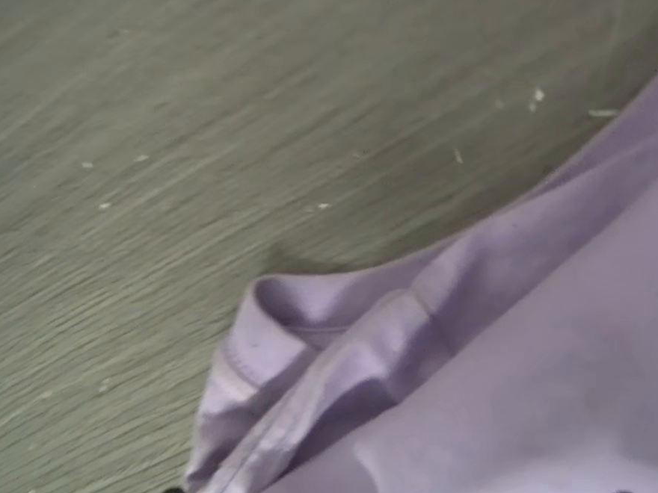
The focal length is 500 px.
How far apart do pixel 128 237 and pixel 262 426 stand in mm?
75

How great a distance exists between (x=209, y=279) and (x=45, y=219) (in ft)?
0.213

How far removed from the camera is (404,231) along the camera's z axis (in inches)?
5.77

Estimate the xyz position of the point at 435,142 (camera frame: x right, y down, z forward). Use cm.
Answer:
(3.1, -2.8, 14.0)

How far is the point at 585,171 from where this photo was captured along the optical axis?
12.5 centimetres

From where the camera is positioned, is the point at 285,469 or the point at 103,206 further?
the point at 103,206

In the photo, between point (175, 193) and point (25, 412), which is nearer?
point (175, 193)

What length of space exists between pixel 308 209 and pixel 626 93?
95 millimetres

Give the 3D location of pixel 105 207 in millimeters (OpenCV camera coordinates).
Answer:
(-73, -13, 182)

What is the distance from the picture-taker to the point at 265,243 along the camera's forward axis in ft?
0.533

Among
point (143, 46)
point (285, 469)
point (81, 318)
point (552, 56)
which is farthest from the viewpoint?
point (81, 318)

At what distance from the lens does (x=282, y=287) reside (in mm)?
160

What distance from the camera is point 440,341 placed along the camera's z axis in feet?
0.458

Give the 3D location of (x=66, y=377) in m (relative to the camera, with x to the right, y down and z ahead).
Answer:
(-0.090, 0.043, 0.196)

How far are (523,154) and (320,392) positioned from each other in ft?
0.271

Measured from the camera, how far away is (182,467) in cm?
18.3

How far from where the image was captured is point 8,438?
0.684ft

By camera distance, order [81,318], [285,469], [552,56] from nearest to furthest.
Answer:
1. [552,56]
2. [285,469]
3. [81,318]

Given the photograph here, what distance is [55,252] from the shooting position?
0.627 feet

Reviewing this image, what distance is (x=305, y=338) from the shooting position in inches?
6.16

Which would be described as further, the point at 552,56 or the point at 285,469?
the point at 285,469

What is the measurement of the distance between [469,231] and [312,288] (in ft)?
0.167
